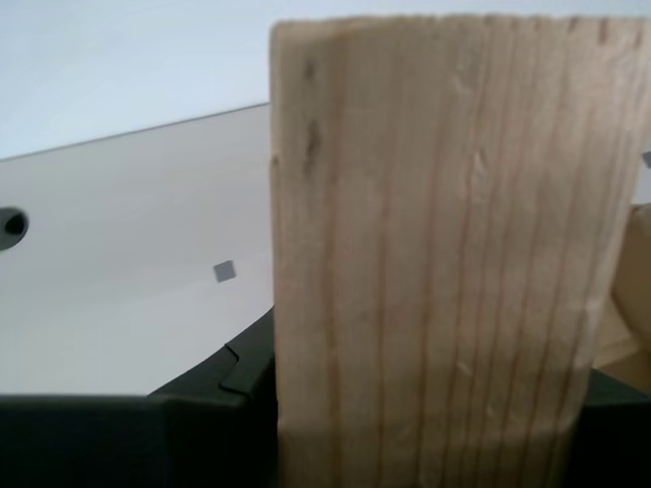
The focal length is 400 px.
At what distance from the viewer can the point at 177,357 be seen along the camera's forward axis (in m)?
0.447

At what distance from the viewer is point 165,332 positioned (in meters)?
0.458

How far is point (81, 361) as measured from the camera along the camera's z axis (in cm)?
44.6

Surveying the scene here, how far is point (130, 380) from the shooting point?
1.441 feet

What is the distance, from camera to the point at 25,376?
1.443ft

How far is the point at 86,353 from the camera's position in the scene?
0.450 m

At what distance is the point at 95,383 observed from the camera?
17.25 inches

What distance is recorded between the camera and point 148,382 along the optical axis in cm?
43.7

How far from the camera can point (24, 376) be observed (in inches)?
17.32
